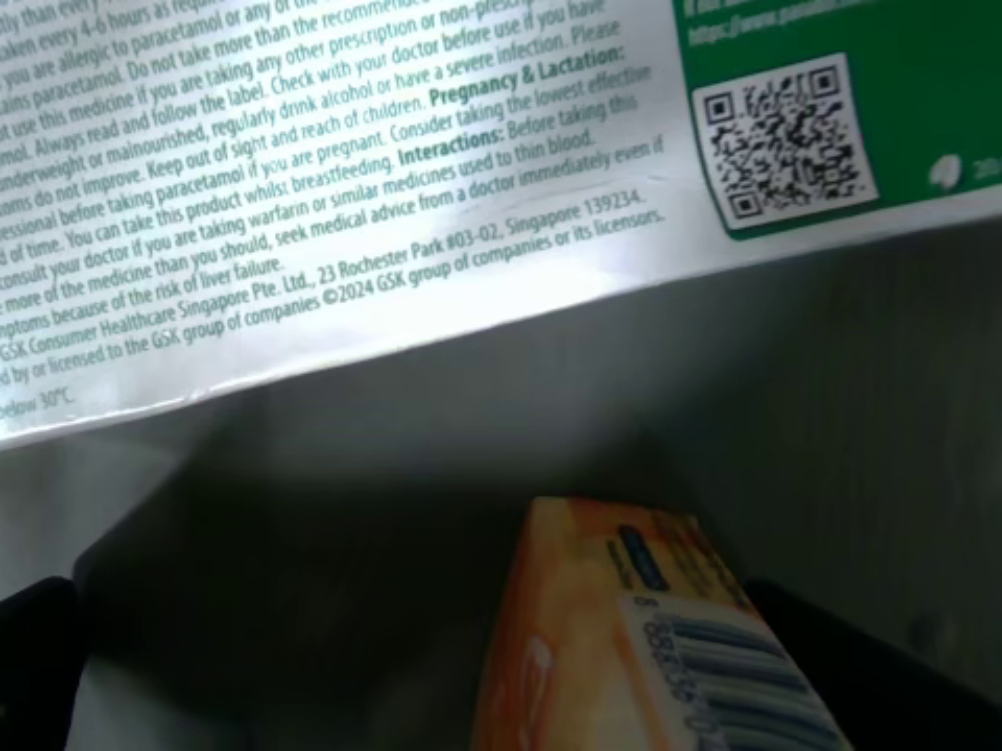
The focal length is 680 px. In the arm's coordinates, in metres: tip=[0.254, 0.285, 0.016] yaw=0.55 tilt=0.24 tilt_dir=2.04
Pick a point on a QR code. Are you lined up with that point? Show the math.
QR code: pixel (779, 128)
Spot straight below the gripper: (395, 609)
Offset right in the picture ≈ 0.033 m
Offset up in the picture ≈ 0.062 m
Picture right, in the arm's axes = (cos(yaw), sin(yaw)) = (cos(0.55), sin(0.55)) = (0.853, 0.523)
Picture up, in the arm's axes = (-sin(yaw), cos(yaw)) = (-0.523, 0.853)
Move = offset right · picture right + offset up · picture up = 0.033 · (0.853, 0.523) + 0.062 · (-0.523, 0.853) = (-0.004, 0.070) m
Target = tip + move = (0.254, 0.285) + (-0.004, 0.070) = (0.250, 0.355) m
Distance to move = √((-0.004)² + 0.070²) = 0.070 m
Lined up (within 0.02 m)? 0.070 ≥ 0.02, so no
